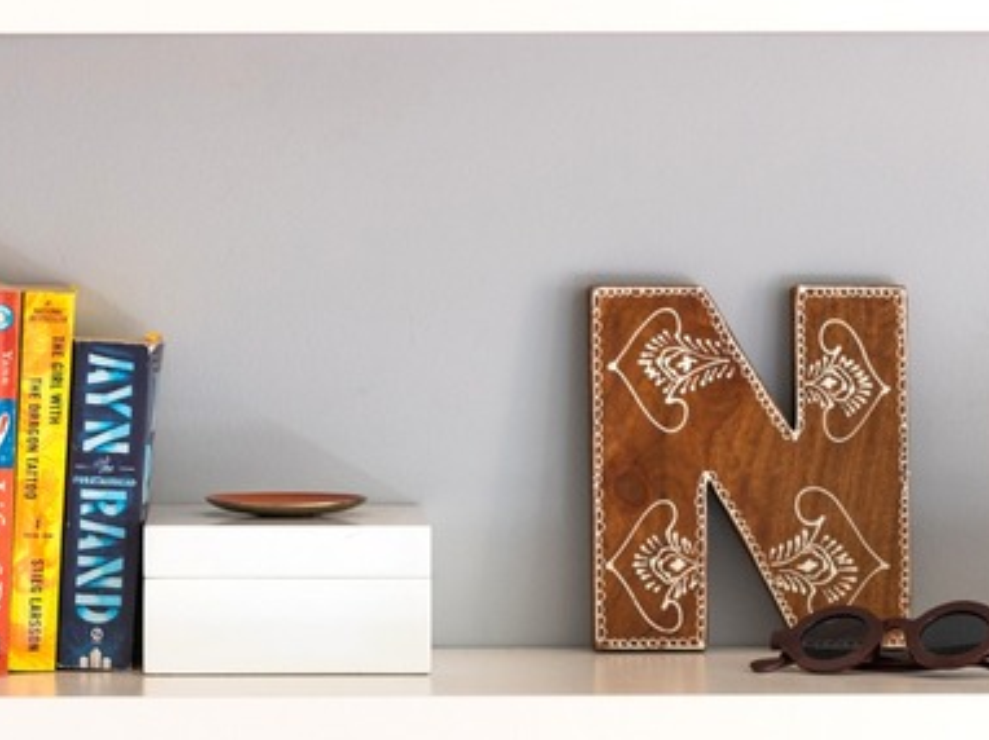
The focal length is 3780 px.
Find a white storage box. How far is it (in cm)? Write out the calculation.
Position in the image: (286, 591)
Endpoints: (143, 591), (428, 591)
Apparent size = 428 - 143 = 285 px
Real size ≈ 15.6 cm
Distance from the camera = focal length × real size / apparent size = 3780 × 15.6 / 285 = 206.9 cm
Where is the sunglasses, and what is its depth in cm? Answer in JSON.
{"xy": [912, 648], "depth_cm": 208.2}
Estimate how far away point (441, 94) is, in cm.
219.0
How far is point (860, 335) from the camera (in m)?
2.17
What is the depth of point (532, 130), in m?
2.19
